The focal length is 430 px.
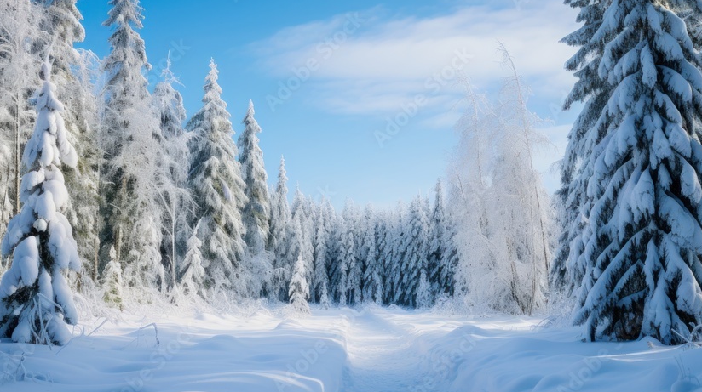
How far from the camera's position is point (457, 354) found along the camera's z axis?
1012 cm

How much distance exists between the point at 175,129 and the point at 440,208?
105 feet

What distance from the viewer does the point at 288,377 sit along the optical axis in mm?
7012

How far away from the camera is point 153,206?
63.8 feet

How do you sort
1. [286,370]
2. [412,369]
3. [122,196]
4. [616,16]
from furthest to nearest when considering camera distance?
1. [122,196]
2. [412,369]
3. [616,16]
4. [286,370]

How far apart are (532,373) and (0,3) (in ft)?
54.1

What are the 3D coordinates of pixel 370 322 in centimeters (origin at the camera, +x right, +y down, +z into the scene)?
(129, 839, 2877)

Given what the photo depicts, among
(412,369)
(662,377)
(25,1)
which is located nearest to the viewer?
(662,377)

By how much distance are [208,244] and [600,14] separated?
2156 centimetres

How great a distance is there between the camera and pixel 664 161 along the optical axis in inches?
328

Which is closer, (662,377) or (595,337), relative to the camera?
(662,377)

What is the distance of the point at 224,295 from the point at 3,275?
52.2 feet

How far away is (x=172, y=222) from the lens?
21447mm

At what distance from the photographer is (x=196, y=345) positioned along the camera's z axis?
8905 mm

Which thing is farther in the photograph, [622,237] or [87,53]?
[87,53]

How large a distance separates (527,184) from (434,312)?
14377 mm

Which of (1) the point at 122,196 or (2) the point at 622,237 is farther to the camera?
(1) the point at 122,196

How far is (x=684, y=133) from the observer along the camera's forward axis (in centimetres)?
803

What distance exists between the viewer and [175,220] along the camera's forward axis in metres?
23.0

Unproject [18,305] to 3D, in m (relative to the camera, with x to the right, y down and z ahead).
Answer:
(-5.67, 1.87, 7.60)

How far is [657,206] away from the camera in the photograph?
828cm

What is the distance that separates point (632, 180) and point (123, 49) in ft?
64.3

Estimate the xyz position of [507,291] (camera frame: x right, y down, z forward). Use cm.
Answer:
(725, 441, 1989)
